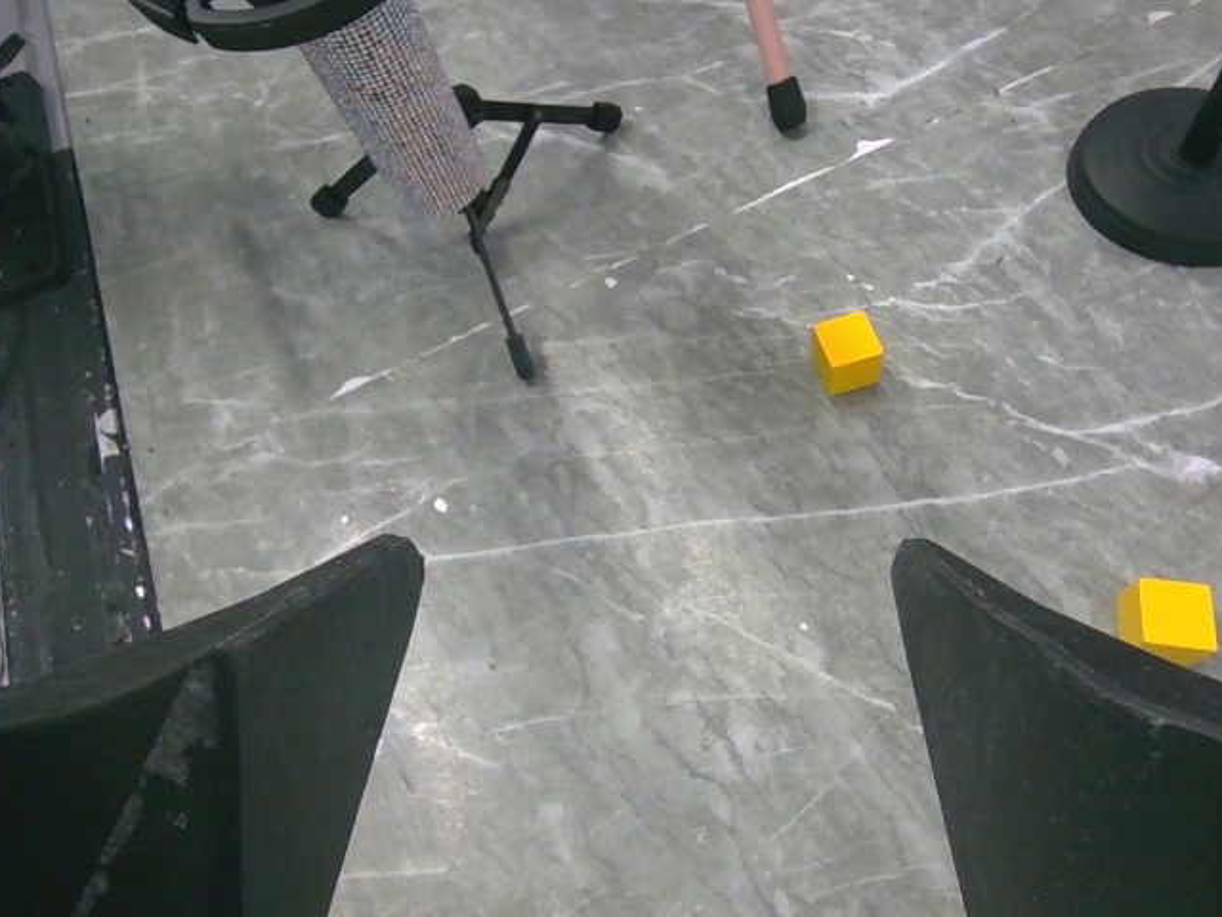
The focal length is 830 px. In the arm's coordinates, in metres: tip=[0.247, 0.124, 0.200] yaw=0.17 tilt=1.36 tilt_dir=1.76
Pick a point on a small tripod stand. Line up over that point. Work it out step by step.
Small tripod stand: at (596, 115)
Where the gripper would land: (718, 737)
Gap right in the image ≈ -0.062 m
Gap up in the image ≈ 0.333 m
Image right, in the arm's axes = (cos(yaw), sin(yaw)) = (cos(0.17), sin(0.17)) = (0.986, 0.169)
Image up, in the arm's axes = (-sin(yaw), cos(yaw)) = (-0.169, 0.986)
Move = gap right × image right + gap up × image up = -0.062 × (0.986, 0.169) + 0.333 × (-0.169, 0.986) = (-0.117, 0.318) m
Goal = tip + move = (0.247, 0.124) + (-0.117, 0.318) = (0.130, 0.442) m
Distance to move = √((-0.117)² + 0.318²) = 0.339 m
Lined up to begin with (within 0.02 m)? 0.339 ≥ 0.02, so no
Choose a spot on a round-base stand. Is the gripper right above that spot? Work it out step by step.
Round-base stand: at (1192, 214)
Where the gripper would land: (718, 737)
Gap right in the image ≈ 0.233 m
Gap up in the image ≈ 0.232 m
Image right, in the arm's axes = (cos(yaw), sin(yaw)) = (cos(0.17), sin(0.17)) = (0.986, 0.169)
Image up, in the arm's axes = (-sin(yaw), cos(yaw)) = (-0.169, 0.986)
Move = gap right × image right + gap up × image up = 0.233 × (0.986, 0.169) + 0.232 × (-0.169, 0.986) = (0.191, 0.268) m
Goal = tip + move = (0.247, 0.124) + (0.191, 0.268) = (0.438, 0.392) m
Distance to move = √(0.191² + 0.268²) = 0.329 m
Lined up (within 0.02 m)? 0.329 ≥ 0.02, so no
